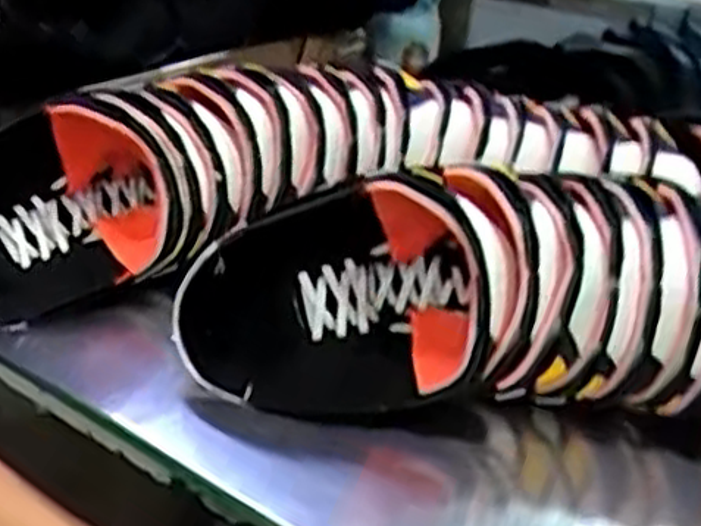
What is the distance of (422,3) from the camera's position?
3.838 ft

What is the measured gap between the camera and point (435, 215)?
2.023 ft

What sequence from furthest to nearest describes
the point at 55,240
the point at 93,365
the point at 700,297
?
the point at 55,240 > the point at 93,365 > the point at 700,297

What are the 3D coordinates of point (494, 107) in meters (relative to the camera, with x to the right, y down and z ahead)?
(0.125, -0.135, 0.828)

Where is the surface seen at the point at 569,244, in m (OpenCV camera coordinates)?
(0.142, -0.012, 0.619)

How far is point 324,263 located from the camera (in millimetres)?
658

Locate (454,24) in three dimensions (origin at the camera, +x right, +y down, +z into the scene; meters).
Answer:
(0.127, -0.291, 1.159)

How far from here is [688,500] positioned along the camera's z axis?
0.614 meters

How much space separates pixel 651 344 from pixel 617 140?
240mm

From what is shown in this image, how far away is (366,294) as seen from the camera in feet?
2.210

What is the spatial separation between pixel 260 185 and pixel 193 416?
9.47 inches

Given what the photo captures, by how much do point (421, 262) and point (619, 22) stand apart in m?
0.468

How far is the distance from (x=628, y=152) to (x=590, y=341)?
0.838 feet

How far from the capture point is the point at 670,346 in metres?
0.601

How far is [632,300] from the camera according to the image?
62.9 centimetres

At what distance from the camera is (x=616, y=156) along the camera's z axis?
799 millimetres

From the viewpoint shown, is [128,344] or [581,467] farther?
[128,344]

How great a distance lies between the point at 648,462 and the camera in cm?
61.6

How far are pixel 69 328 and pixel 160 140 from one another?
0.165 m

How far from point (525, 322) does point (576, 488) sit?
11.7 centimetres

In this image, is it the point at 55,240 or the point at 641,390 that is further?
the point at 55,240

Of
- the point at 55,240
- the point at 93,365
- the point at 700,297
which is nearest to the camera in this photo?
the point at 700,297

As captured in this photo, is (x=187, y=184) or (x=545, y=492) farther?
(x=187, y=184)
